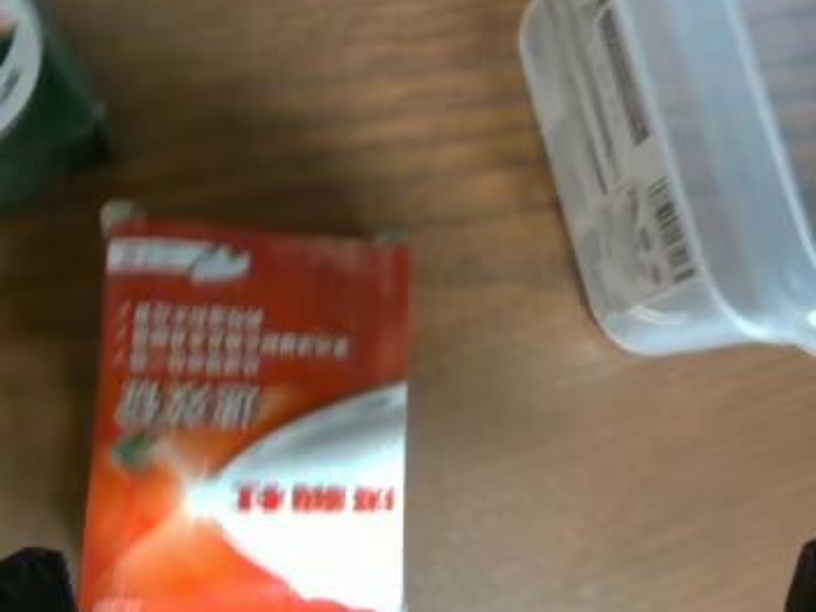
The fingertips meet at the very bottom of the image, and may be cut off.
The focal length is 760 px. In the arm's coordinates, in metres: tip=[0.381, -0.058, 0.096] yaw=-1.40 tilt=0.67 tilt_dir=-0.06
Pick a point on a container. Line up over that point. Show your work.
Container: at (689, 52)
Spot straight below the gripper: (352, 533)
Error right in the image: about 0.049 m
Error up in the image: about 0.084 m
Image right, in the arm's axes = (cos(yaw), sin(yaw)) = (cos(-1.40), sin(-1.40)) = (0.170, -0.985)
Image up, in the arm's axes = (-sin(yaw), cos(yaw)) = (0.985, 0.170)
Move = error right * image right + error up * image up = 0.049 * (0.170, -0.985) + 0.084 * (0.985, 0.170) = (0.091, -0.034) m
Target = tip + move = (0.381, -0.058) + (0.091, -0.034) = (0.472, -0.092) m
Distance to move = sqrt(0.091^2 + (-0.034)^2) = 0.097 m
Already lined up (within 0.02 m)? 0.097 >= 0.02, so no
